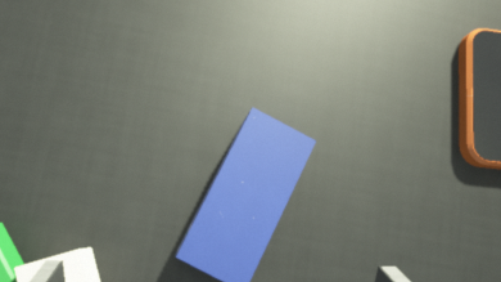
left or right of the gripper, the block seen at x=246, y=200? right
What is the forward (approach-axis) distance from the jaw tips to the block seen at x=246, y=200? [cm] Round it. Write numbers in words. four centimetres
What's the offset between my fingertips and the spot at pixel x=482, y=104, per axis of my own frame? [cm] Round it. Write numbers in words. right by fourteen centimetres, then up by five centimetres, then forward by eight centimetres
